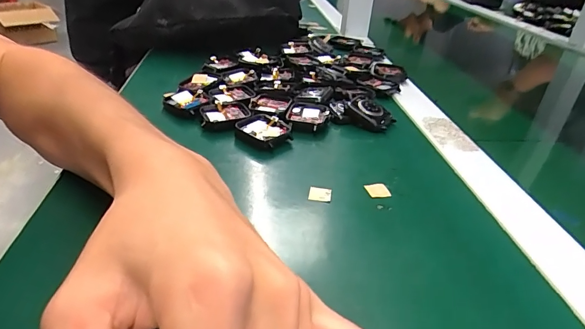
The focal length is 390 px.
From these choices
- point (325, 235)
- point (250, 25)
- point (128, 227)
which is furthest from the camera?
point (250, 25)

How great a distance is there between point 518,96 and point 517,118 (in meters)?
0.12

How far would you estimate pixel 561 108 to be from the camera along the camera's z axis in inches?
29.66

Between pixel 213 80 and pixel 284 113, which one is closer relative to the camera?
pixel 284 113

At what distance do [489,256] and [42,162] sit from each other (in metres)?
1.77

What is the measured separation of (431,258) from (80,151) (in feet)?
0.71

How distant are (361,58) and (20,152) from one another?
5.155 ft

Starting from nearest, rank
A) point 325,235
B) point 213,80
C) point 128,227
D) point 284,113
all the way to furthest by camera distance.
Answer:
point 128,227
point 325,235
point 284,113
point 213,80

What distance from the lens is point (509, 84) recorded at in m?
1.20

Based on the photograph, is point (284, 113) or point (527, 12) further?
point (527, 12)

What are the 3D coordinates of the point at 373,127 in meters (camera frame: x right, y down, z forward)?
(0.075, -0.034, 0.355)

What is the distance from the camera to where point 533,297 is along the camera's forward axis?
0.651 feet

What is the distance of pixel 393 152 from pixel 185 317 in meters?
0.26

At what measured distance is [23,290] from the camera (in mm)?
188

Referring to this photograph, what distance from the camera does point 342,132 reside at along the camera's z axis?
14.58 inches

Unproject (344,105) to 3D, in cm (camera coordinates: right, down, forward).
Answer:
(5.0, -5.7, 37.1)

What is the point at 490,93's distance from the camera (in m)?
1.35

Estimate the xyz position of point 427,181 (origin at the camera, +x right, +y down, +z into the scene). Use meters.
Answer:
(0.102, 0.013, 0.291)

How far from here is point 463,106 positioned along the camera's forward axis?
1.48 meters

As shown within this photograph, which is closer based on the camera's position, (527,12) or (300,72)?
(300,72)

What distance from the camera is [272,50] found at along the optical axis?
0.52 meters

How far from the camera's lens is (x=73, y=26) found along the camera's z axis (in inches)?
40.26

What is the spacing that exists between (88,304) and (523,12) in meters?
1.14
